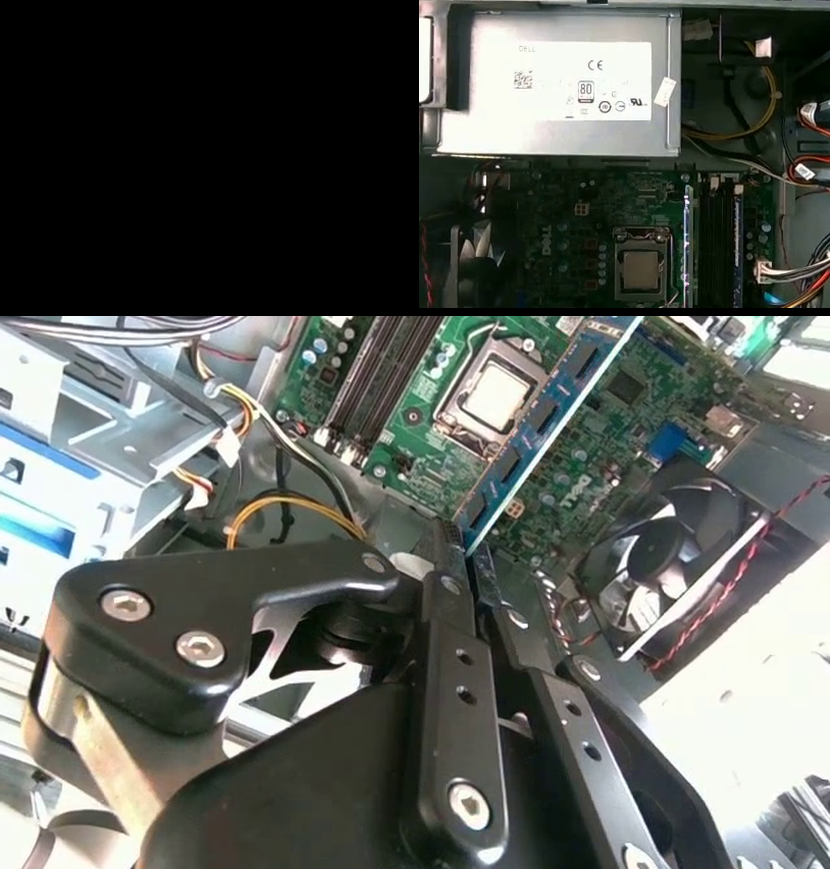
[request] Can you tell how far the processor socket near (640, 265) is from the camera? [cm] Tell me briefly.
[reply] The processor socket near (640, 265) lies at roughly 35.2 cm from the camera.
[request] Find the distance between the grey power supply near (559, 82) and the camera. [cm] Tell me briefly.
[reply] The grey power supply near (559, 82) has a depth from the camera of 22.4 cm.
[request] Can you tell how far the point at (793, 277) is from the camera? [cm] Tell me briefly.
[reply] Along the camera's viewing axis, the point at (793, 277) is 30.4 cm out.
[request] am i right that the point at (768, 69) is further from camera than the point at (643, 302)
[reply] no
[request] Depth of the point at (479, 228) from the viewer? [cm] Tell me briefly.
[reply] The z-distance from the camera to the point at (479, 228) is 27.1 cm.
[request] What's the camera depth reading for the point at (465, 285)? [cm] Tell me briefly.
[reply] Seen from the camera, the point at (465, 285) lies at a depth of 24.9 cm.
